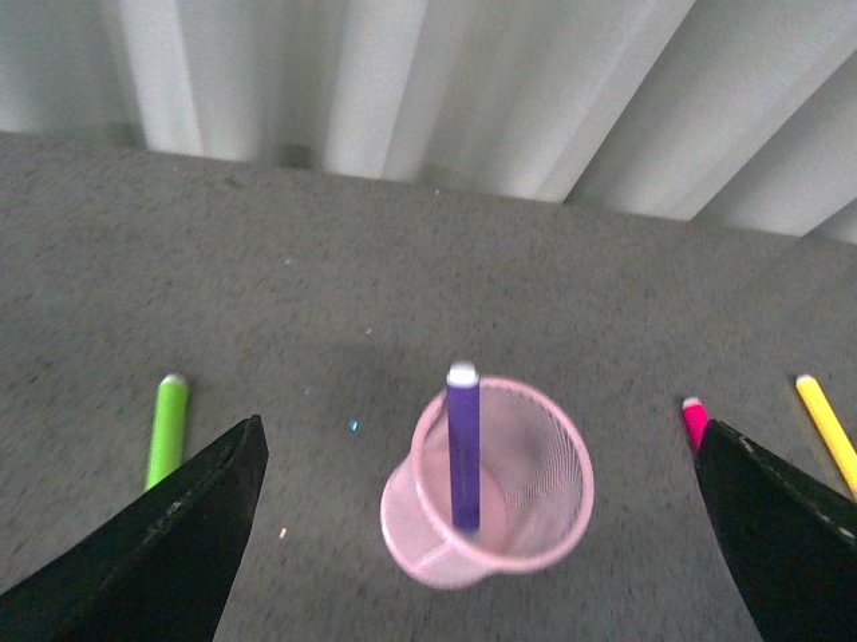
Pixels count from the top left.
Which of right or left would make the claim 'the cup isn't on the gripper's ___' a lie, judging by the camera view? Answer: right
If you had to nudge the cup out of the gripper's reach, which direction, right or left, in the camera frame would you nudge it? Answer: right
